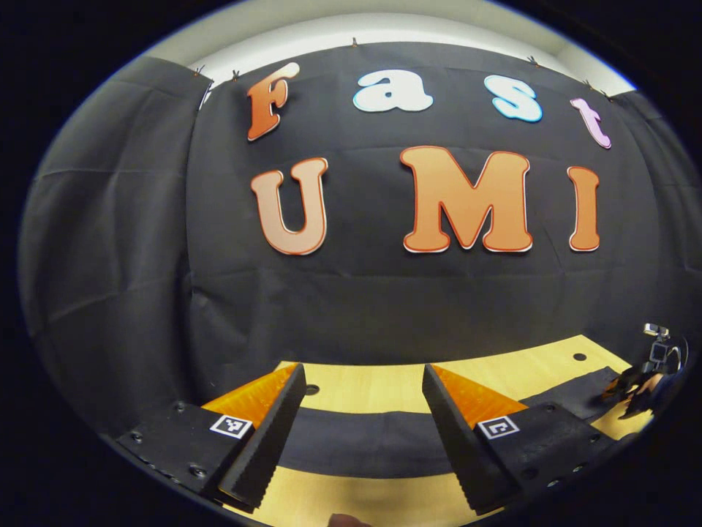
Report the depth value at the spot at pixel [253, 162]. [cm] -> 66.9 centimeters.
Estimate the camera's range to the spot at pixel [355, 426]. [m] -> 0.399 meters.
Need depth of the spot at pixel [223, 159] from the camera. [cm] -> 68.6 centimeters.
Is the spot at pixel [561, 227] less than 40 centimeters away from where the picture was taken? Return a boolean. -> False
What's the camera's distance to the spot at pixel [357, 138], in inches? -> 22.4 inches.
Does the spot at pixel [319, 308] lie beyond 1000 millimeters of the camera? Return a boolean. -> False
